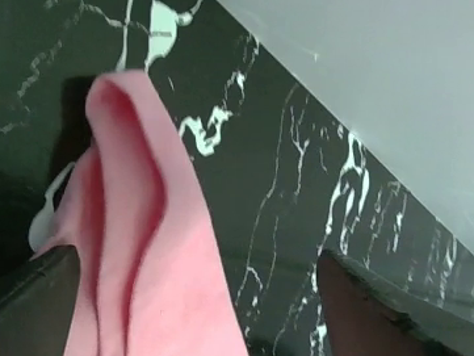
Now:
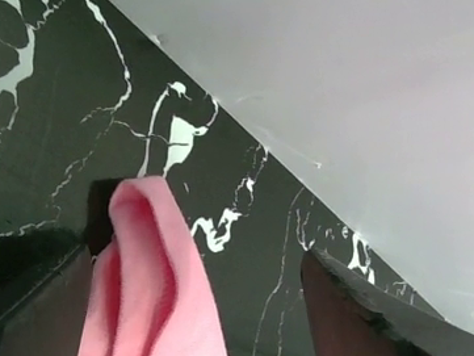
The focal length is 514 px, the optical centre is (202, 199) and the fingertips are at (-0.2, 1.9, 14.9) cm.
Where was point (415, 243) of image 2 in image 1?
[411, 140]
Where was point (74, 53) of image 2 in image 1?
out of view
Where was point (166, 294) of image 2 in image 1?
[154, 201]
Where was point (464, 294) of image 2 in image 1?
[457, 193]
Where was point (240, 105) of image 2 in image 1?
out of view
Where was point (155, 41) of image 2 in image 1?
out of view
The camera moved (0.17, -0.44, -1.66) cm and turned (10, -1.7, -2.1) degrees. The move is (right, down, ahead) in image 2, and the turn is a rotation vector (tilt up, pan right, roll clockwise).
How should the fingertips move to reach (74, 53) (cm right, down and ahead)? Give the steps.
In image 1: out of view, so can't triangulate
Depth by eye ≈ 16.4 cm
Right of the camera = (x − centre x) × depth ÷ focal length = (74 − 202) × 16.4 ÷ 514 = -4.1 cm
Down from the camera = (y − centre y) × depth ÷ focal length = (53 − 199) × 16.4 ÷ 514 = -4.7 cm
From the fingertips = (right, down, depth) − fingertips = (-4.1, -4.7, 16.4) − (-0.2, 1.9, 14.9) = (-3.9, -6.6, 1.5) cm
Between the fingers? no
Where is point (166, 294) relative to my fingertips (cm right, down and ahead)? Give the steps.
In image 1: (154, 201)
Lens distortion: small
Corrected for the turn = (154, 201) rotated by (-10, 1.7, 2.1) degrees = (167, 290)
Shift in y = 290 − 294 = -4 px, too small to triangulate
Depth by eye ≈ 17.3 cm
Right of the camera = (x − centre x) × depth ÷ focal length = (166 − 202) × 17.3 ÷ 514 = -1.2 cm
Down from the camera = (y − centre y) × depth ÷ focal length = (294 − 199) × 17.3 ÷ 514 = 3.2 cm
From the fingertips = (right, down, depth) − fingertips = (-1.2, 3.2, 17.3) − (-0.2, 1.9, 14.9) = (-1.0, 1.3, 2.4) cm
Between the fingers? no
